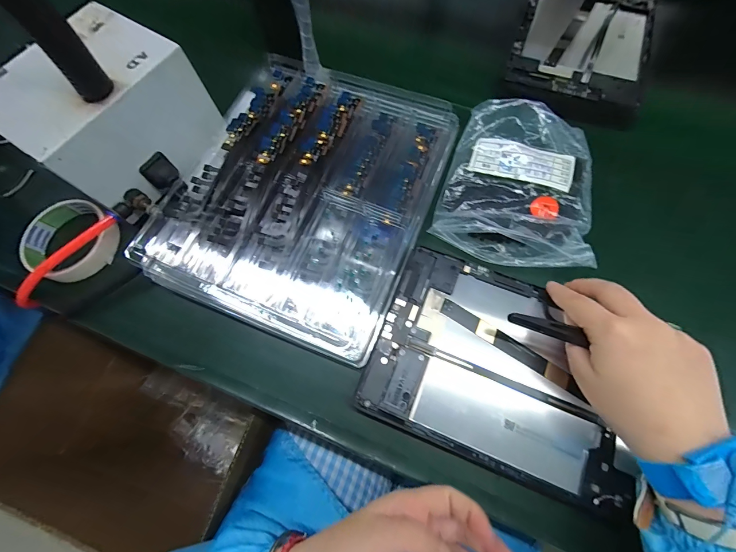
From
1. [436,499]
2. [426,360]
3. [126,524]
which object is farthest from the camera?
[126,524]

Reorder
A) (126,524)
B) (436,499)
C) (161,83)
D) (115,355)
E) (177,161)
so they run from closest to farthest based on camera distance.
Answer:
(436,499) → (161,83) → (177,161) → (115,355) → (126,524)

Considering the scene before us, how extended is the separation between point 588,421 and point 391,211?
234mm

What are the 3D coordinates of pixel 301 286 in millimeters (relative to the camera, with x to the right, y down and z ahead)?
(-60, 9, 294)

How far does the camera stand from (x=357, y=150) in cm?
32.6

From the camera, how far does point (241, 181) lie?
31.3 centimetres

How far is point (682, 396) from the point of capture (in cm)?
18.7

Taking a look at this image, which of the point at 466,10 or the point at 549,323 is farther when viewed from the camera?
the point at 466,10

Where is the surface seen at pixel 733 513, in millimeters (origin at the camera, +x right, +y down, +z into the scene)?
(176, 114, 156)

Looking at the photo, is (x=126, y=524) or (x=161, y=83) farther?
(x=126, y=524)

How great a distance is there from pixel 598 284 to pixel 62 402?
856 millimetres

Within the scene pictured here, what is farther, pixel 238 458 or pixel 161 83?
pixel 238 458

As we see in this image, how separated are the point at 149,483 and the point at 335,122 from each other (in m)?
0.92

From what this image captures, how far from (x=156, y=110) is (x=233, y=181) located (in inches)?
3.82

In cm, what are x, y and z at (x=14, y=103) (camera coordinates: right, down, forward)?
(-29.5, -14.4, 27.1)

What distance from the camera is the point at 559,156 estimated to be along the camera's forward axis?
0.32 metres

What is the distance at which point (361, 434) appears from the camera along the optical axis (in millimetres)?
277

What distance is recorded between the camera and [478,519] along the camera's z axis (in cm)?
21.1

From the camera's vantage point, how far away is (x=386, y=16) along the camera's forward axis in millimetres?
827

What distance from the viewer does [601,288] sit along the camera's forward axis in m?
0.24

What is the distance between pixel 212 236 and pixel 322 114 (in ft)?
0.54

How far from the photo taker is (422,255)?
0.971 feet

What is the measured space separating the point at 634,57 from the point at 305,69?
1.231 ft
